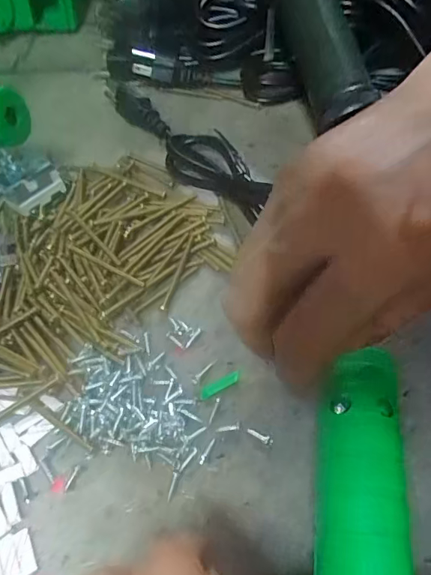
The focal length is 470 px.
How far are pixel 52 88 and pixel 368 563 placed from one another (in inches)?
17.15

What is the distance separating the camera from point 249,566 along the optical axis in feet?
0.630

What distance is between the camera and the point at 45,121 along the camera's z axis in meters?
0.399

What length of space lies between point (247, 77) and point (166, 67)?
7.0 cm

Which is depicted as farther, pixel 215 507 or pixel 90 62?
pixel 90 62

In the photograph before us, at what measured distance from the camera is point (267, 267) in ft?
0.498

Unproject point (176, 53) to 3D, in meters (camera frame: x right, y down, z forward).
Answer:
(-0.035, -0.200, 0.425)

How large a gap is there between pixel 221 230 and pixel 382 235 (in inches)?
7.46

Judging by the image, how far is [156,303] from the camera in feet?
0.917

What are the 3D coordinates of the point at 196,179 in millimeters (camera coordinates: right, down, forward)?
(-14, -75, 339)

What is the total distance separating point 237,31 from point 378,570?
405 mm

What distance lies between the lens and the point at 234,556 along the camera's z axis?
195mm

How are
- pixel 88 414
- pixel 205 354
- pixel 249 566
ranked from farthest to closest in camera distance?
pixel 205 354 > pixel 88 414 > pixel 249 566

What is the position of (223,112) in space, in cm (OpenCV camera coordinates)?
(0.6, -14.4, 40.6)

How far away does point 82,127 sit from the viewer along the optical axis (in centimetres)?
39.1

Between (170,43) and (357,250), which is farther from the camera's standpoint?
(170,43)

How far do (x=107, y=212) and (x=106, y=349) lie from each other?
0.105 m

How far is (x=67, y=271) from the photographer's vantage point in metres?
0.281

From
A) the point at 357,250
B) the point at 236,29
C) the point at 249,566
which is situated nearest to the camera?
the point at 357,250

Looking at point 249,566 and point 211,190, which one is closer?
point 249,566

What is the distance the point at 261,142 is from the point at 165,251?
13.6cm

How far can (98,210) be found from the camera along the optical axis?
0.319 meters

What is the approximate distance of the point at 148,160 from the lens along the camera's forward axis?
36.9cm
